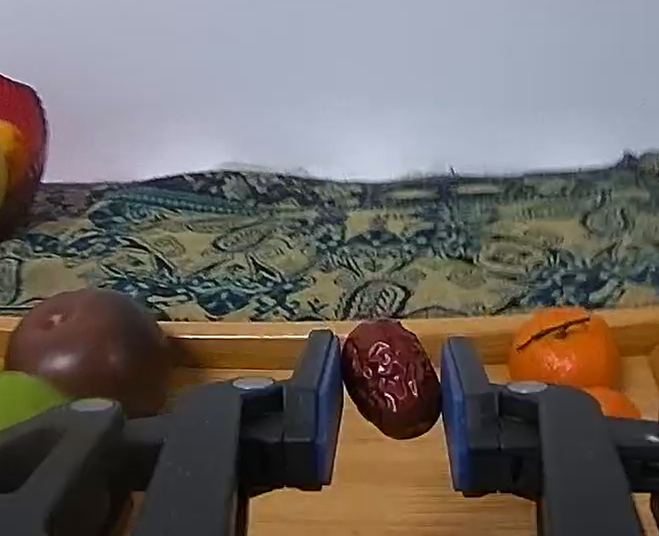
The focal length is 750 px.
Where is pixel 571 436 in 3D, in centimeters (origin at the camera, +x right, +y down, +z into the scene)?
(2.9, 2.1, 8.5)

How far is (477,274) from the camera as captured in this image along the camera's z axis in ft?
1.251

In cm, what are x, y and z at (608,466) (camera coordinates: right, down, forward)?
(3.0, 2.3, 7.6)

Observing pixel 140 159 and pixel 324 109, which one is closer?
pixel 324 109

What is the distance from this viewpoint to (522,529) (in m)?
0.211

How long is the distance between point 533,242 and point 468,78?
9.22 inches

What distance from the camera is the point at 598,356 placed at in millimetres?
242

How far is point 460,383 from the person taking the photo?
11.3 cm

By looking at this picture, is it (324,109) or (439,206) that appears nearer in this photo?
(439,206)

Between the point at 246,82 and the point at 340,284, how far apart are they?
30.5 cm

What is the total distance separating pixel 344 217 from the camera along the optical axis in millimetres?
483

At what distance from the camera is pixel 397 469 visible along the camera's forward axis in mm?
243

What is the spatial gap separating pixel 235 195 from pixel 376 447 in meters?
0.301

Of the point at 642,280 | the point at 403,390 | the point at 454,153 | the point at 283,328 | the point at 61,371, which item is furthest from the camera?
the point at 454,153

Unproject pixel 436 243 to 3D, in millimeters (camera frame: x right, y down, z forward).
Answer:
(60, -13, 421)

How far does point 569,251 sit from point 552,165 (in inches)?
9.45

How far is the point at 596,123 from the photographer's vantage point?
0.591 metres

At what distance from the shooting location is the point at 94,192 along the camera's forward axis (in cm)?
57.2

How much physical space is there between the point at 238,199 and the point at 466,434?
433 millimetres

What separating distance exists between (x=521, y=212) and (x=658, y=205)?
0.091m

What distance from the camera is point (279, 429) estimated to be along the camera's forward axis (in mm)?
100

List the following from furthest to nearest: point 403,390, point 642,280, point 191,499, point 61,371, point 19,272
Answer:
point 19,272, point 642,280, point 61,371, point 403,390, point 191,499

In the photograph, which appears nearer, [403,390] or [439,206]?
[403,390]
